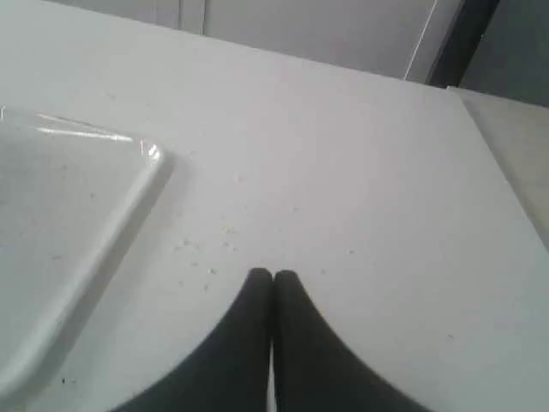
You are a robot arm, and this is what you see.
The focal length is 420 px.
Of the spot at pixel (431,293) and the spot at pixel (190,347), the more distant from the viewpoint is the spot at pixel (431,293).
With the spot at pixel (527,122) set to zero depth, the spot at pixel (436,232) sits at -221 millimetres.
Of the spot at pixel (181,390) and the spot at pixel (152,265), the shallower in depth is the spot at pixel (181,390).
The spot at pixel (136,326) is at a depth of 274 millimetres.
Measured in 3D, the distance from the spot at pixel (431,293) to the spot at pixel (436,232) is 77 millimetres.
